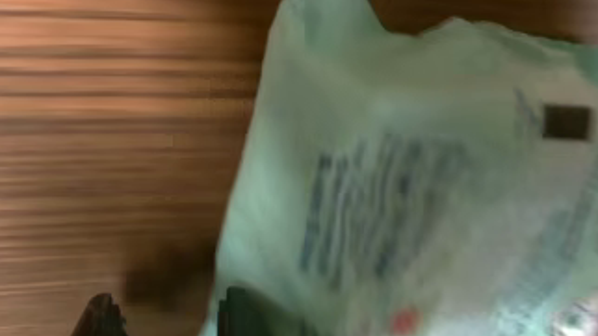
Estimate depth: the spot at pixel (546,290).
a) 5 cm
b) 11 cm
b
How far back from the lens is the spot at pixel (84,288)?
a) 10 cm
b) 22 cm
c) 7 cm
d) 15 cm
a
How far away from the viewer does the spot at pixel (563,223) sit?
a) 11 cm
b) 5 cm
a
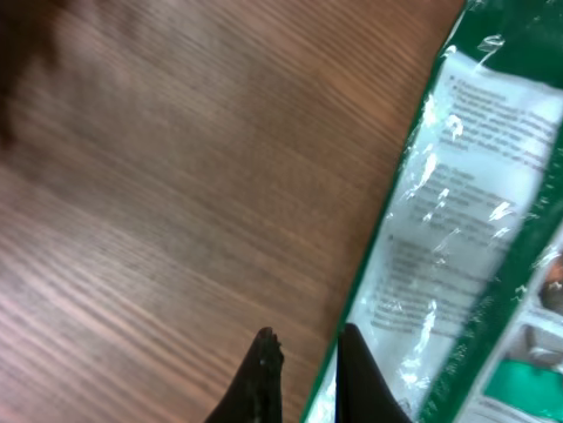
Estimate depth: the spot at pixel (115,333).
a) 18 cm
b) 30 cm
a
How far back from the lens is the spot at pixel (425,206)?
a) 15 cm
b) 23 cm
a
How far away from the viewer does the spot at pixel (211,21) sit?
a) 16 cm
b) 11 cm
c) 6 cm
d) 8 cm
a
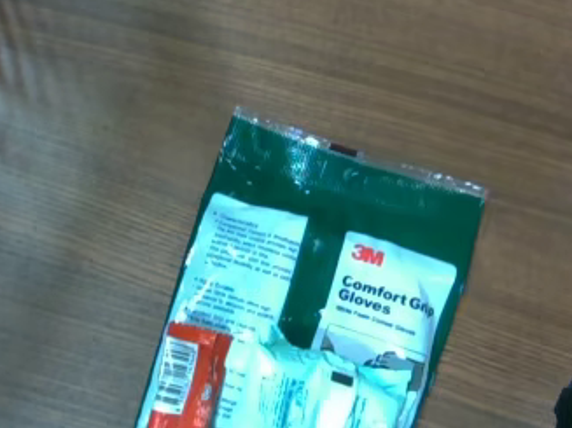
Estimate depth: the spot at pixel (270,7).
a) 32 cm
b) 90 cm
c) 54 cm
a
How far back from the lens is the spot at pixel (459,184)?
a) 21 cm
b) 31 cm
b
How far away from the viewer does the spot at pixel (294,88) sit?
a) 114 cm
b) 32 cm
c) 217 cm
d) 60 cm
b
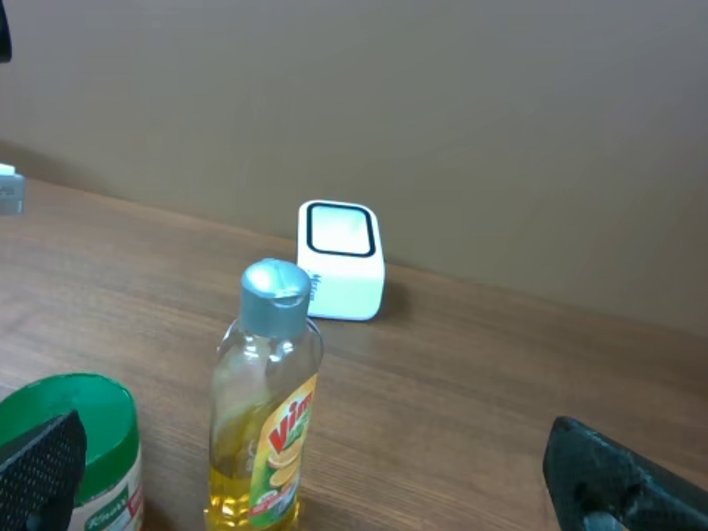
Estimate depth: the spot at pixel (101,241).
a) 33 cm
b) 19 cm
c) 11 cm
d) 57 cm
d
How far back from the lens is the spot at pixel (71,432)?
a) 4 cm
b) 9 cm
b
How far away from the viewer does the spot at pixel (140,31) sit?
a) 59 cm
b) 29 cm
a
